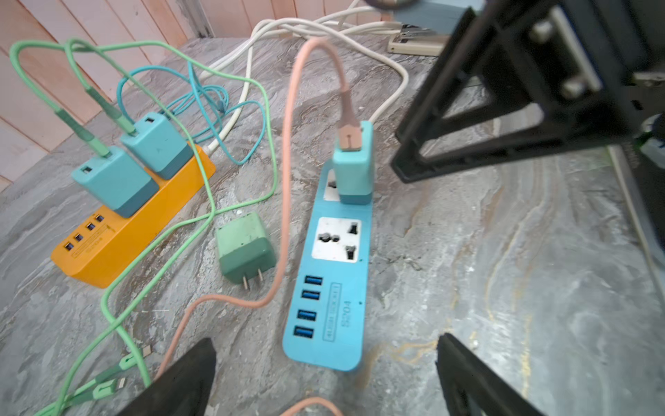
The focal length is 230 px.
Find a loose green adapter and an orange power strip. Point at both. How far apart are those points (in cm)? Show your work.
Loose green adapter: at (244, 248), depth: about 18.4 cm
Orange power strip: at (118, 241), depth: about 20.7 cm
Difference in the image plane: about 12.0 cm
Depth difference = 20.7 - 18.4 = 2.3 cm
Straight-line distance = sqrt(difference in the image plane^2 + depth difference^2) = sqrt(12.0^2 + 2.3^2) = 12.2 cm
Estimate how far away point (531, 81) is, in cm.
8.6
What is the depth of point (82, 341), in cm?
19.0
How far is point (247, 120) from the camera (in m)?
0.32
